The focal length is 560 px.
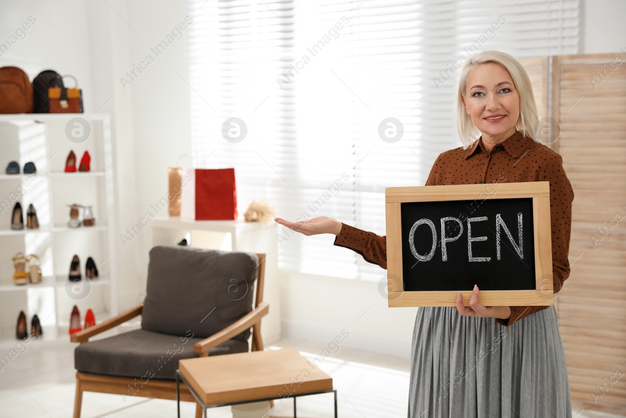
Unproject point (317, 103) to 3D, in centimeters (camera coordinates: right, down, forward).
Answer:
(3, -80, 428)

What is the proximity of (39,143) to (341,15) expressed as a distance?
8.89 ft

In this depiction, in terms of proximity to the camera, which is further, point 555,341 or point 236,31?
point 236,31

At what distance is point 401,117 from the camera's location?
3895mm

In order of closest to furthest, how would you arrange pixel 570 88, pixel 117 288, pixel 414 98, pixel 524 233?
pixel 524 233 < pixel 570 88 < pixel 414 98 < pixel 117 288

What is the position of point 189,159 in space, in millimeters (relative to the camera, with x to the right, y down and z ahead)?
(-1124, -451, 5121)

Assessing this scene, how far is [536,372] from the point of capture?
5.24ft

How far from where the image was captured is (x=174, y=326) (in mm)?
3131

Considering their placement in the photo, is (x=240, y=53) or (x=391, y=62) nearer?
(x=391, y=62)

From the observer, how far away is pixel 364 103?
159 inches

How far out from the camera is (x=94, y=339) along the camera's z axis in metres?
4.42

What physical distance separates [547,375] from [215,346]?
1772 mm

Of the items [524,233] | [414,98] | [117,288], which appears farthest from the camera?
[117,288]

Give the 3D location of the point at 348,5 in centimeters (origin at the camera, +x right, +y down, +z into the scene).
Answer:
(25, -145, 404)

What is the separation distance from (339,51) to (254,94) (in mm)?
863

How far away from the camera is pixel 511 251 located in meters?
1.47

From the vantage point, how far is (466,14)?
142 inches

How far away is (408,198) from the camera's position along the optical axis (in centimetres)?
152

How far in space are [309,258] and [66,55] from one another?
2815 millimetres

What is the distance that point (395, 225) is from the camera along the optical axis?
1.53 m

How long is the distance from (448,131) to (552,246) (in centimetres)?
234

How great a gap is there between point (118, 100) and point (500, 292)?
448 centimetres

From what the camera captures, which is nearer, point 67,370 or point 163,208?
point 67,370
